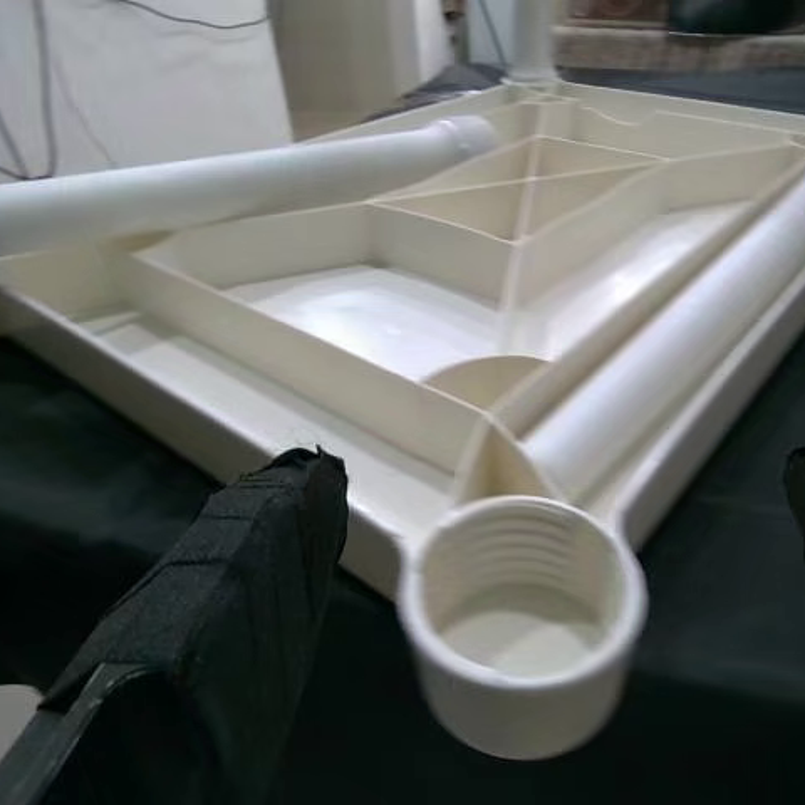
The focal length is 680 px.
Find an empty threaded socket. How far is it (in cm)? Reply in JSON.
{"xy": [524, 612], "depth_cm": 17.0}
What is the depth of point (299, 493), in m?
0.087
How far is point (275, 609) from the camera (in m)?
0.077
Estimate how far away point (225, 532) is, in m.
0.075
